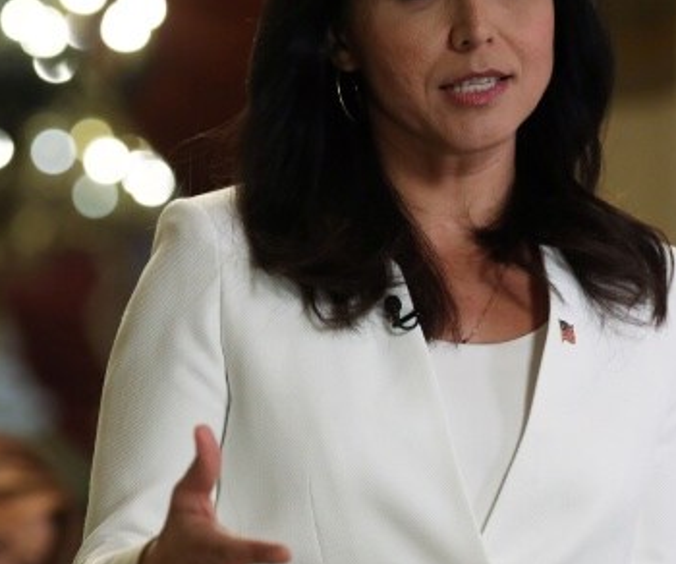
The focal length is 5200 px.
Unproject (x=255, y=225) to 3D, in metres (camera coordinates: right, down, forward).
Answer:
(-0.07, -0.05, 4.73)

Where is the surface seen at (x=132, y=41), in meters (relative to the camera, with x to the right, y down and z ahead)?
(-0.79, -0.92, 19.89)

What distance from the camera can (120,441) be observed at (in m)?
4.55

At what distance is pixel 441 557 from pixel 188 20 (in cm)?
2107

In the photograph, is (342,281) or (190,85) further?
(190,85)

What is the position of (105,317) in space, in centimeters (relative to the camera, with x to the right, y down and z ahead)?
(-117, 18, 2601)

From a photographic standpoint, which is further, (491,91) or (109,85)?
(109,85)

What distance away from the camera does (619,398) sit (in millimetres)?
4683

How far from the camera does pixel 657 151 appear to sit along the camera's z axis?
1791 cm

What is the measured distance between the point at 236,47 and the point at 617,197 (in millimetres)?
20014

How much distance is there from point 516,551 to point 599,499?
139 millimetres

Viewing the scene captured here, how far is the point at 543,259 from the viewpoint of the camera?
4.84m

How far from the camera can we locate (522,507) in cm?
450

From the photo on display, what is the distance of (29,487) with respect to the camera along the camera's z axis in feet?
38.1

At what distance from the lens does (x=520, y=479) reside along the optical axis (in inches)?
177

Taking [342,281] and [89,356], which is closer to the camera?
[342,281]

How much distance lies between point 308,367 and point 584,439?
0.26m

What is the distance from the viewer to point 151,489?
449 centimetres

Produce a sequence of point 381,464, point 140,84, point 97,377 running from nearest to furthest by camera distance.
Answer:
1. point 381,464
2. point 140,84
3. point 97,377

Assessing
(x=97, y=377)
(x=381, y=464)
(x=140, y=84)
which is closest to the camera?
(x=381, y=464)

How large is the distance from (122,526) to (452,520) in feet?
0.94

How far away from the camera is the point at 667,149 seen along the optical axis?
17.8 meters

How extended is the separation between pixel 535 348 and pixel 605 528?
19cm
